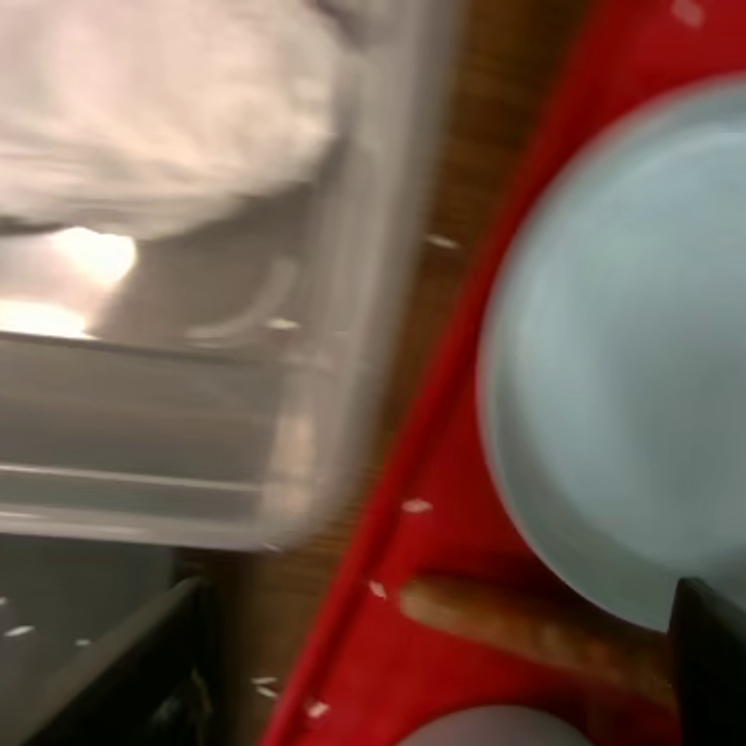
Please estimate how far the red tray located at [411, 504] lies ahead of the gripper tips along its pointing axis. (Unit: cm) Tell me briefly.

11.8 cm more.

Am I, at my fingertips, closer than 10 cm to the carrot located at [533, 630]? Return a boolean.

false

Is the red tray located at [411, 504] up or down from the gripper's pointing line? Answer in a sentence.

Go down.

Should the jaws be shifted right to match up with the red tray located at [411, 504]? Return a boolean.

false

